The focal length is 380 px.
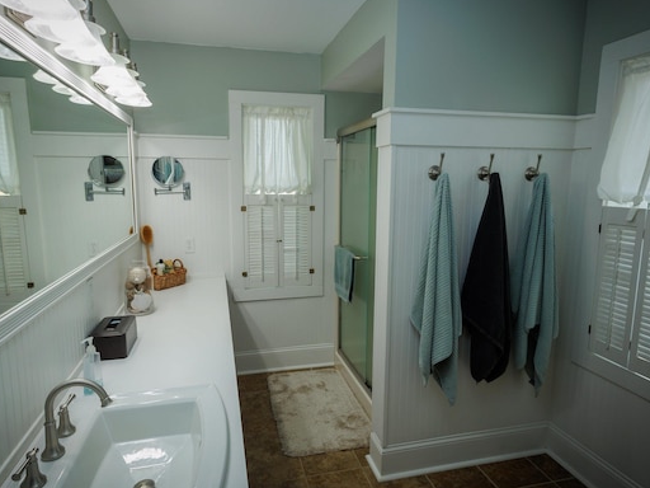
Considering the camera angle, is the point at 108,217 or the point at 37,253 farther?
the point at 108,217

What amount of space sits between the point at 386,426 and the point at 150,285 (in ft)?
5.44

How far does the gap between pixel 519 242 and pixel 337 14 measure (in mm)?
1627

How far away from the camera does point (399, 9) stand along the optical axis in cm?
169

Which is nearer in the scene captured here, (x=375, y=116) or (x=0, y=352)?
(x=0, y=352)

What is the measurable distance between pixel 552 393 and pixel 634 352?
0.60m

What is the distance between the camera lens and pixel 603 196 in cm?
186

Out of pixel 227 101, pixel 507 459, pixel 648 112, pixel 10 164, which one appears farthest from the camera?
pixel 227 101

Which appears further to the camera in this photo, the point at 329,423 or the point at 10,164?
the point at 329,423

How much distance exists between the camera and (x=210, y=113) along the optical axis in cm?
270

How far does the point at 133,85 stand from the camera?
5.49 feet

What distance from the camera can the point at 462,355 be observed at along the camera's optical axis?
6.68ft

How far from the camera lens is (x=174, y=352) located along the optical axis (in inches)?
63.5

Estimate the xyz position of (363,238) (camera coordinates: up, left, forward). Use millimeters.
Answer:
(40, -259, 2607)

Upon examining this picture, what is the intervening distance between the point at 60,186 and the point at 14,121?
13.3 inches

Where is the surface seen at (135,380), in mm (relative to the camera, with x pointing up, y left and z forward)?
(-509, 710, 1386)

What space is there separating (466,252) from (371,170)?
0.80 m

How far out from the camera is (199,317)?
206cm

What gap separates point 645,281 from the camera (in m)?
1.71

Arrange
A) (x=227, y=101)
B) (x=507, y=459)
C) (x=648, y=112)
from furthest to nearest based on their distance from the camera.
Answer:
(x=227, y=101)
(x=507, y=459)
(x=648, y=112)

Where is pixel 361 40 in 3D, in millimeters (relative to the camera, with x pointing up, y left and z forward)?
(1130, -196, 2104)

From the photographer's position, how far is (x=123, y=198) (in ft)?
7.12

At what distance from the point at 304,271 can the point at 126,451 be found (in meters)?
1.98
